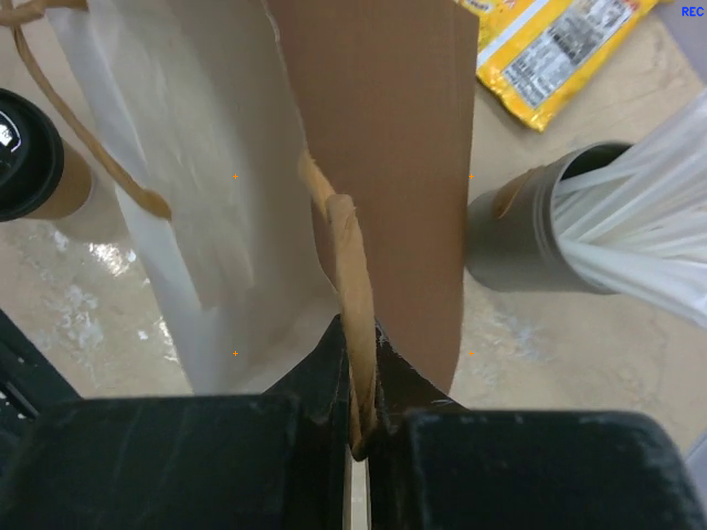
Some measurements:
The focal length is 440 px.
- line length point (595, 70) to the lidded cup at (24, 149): 49.3cm
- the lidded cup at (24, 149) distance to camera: 27.2cm
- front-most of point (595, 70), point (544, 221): Point (544, 221)
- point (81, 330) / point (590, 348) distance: 49.2cm
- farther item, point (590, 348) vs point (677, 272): Point (590, 348)
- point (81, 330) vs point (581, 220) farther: Point (81, 330)
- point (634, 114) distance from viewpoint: 47.2cm
